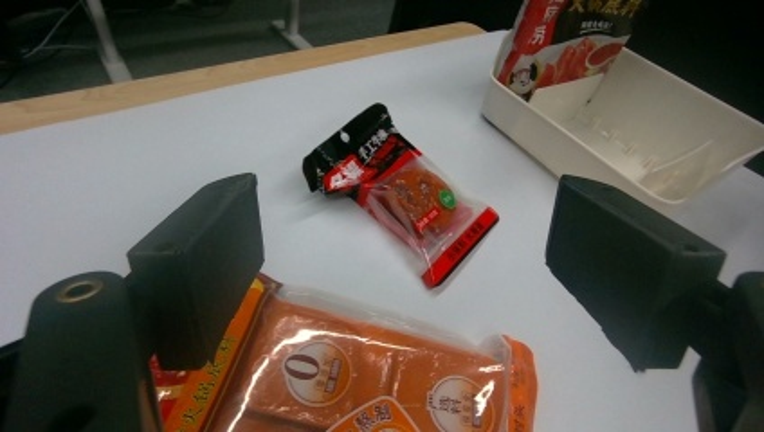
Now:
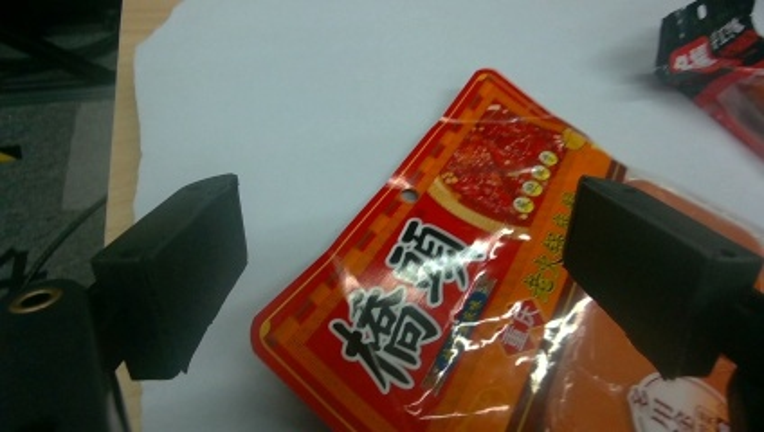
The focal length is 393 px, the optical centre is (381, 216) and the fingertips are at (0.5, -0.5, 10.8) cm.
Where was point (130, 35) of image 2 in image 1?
out of view
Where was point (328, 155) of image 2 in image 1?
out of view
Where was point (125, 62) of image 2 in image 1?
out of view
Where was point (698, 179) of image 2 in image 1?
[350, 277]
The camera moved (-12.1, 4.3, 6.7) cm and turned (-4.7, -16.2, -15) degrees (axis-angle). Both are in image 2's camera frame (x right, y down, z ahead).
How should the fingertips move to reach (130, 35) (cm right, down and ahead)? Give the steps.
In image 1: out of view, so can't triangulate
Depth by eye ~ 22.7 cm
Right of the camera ~ -14.7 cm
Down from the camera ~ -10.6 cm
From the fingertips = (right, down, depth) - fingertips = (-14.7, -10.6, 22.7) - (0.5, -0.5, 10.8) = (-15.2, -10.1, 11.9) cm
Would the fingertips close on that exact spot? no
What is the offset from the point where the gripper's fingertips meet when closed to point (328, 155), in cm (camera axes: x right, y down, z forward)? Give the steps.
In image 1: out of view, so can't triangulate
Depth by eye ~ 18.2 cm
Right of the camera = (x - centre x) * depth / focal length = (328 - 381) * 18.2 / 393 = -2.5 cm
Down from the camera = (y - centre y) * depth / focal length = (155 - 216) * 18.2 / 393 = -2.8 cm
From the fingertips = (right, down, depth) - fingertips = (-2.5, -2.8, 18.2) - (0.5, -0.5, 10.8) = (-3.0, -2.3, 7.4) cm
Would the fingertips close on that exact spot? no
